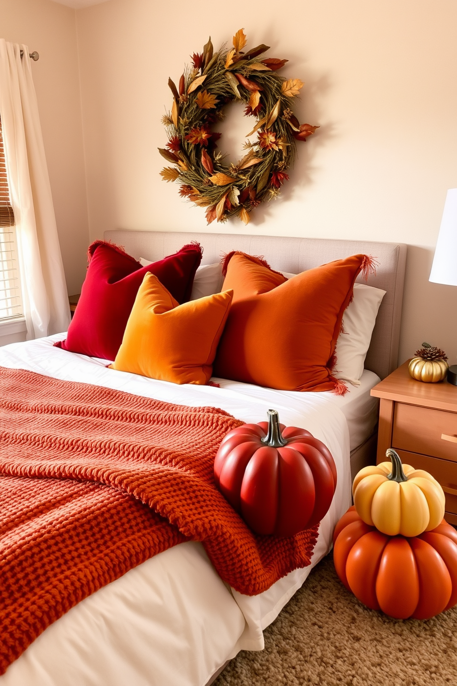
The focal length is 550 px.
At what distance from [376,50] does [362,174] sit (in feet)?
1.64

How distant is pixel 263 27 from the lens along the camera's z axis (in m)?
2.59

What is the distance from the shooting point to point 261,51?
8.37ft

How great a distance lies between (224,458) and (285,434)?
214mm

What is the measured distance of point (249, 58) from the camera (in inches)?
103

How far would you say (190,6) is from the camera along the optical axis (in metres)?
2.83

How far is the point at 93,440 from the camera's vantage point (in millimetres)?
1440

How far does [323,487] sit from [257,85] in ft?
6.44

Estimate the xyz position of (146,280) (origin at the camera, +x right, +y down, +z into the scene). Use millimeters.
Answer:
(-351, -270, 2344)

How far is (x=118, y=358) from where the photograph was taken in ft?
7.41

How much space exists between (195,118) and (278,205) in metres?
0.63

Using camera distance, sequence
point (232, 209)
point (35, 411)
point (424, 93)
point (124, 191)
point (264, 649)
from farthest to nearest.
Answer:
point (124, 191) → point (232, 209) → point (424, 93) → point (35, 411) → point (264, 649)

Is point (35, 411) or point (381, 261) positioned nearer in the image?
point (35, 411)

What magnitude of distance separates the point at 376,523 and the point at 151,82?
2.62 meters

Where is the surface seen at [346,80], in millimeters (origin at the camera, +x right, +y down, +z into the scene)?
(517, -1151, 2396)

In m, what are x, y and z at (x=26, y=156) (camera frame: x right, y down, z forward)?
(-1.10, -1.02, 2.97)

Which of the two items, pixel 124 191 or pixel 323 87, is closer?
pixel 323 87

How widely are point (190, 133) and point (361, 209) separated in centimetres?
99

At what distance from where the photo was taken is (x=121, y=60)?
3182mm

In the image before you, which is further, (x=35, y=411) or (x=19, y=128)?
(x=19, y=128)

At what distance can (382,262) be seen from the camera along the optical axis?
2.31m

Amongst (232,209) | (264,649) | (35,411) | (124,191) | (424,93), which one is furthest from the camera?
(124,191)

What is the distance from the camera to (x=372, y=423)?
2223 millimetres
